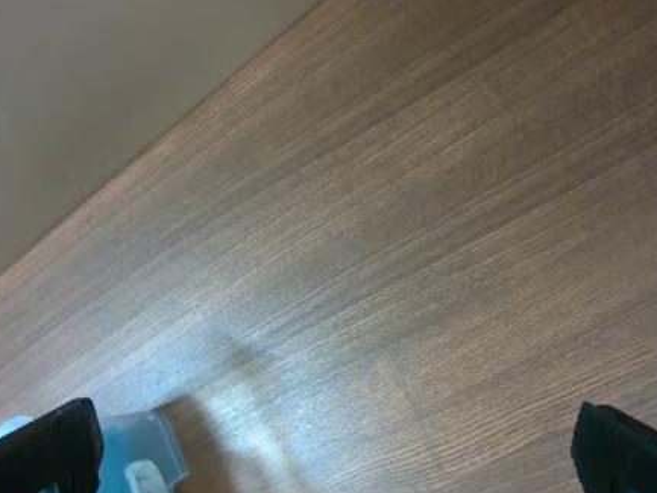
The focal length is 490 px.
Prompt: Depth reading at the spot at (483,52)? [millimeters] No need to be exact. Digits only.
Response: 370

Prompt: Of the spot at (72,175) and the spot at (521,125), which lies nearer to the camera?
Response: spot at (521,125)

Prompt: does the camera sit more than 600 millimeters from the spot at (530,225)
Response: Nope.

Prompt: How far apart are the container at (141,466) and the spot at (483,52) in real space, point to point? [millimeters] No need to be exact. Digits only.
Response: 418

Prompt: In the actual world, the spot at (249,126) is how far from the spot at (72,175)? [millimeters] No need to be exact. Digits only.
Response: 181

